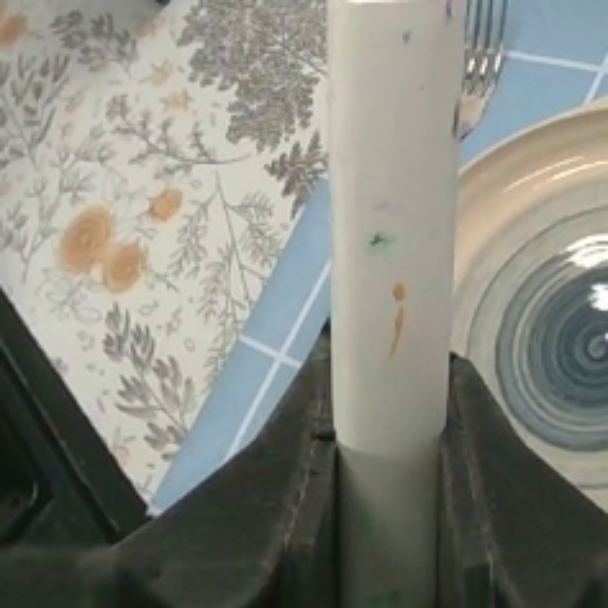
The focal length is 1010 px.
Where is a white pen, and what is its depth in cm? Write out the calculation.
Location: (396, 165)
Opposite edges: (332, 203), (455, 203)
Size in pixels = 455 - 332 = 123 px
True size ≈ 1.2 cm
Distance = focal length × true size / size in pixels = 1010 × 1.2 / 123 = 9.9 cm
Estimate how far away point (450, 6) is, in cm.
9.0
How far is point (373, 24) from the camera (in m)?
0.089
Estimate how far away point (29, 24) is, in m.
0.676
